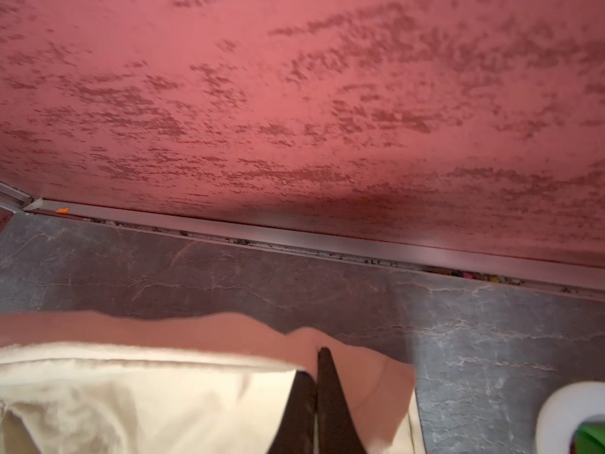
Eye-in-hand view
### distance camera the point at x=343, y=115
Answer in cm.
~14.7 cm

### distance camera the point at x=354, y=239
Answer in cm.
~31.4 cm

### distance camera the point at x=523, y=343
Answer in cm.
~23.3 cm

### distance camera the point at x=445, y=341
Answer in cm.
~24.9 cm

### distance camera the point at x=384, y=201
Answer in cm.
~22.3 cm

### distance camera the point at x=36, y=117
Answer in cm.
~22.5 cm

